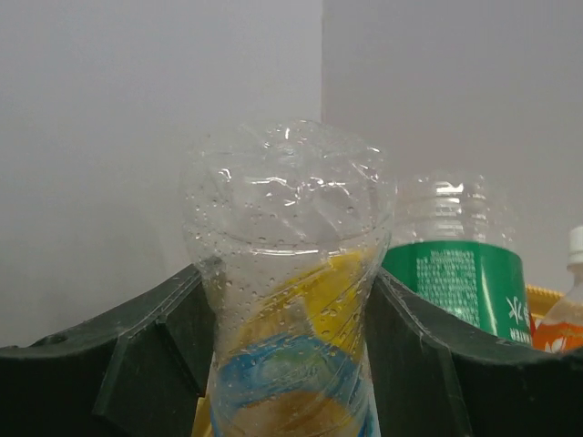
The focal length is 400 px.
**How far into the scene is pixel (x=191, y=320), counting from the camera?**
4.3 inches

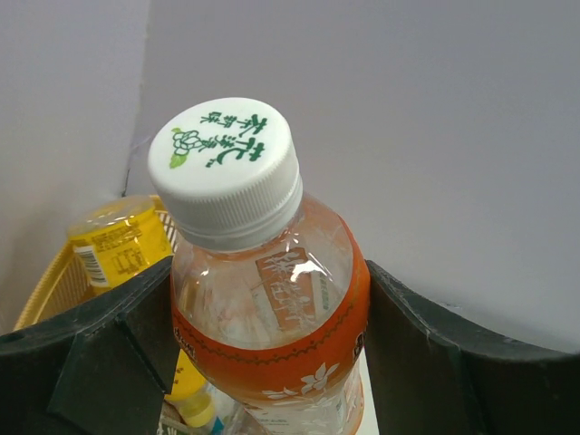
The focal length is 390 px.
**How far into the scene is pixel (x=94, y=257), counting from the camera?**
10.8 inches

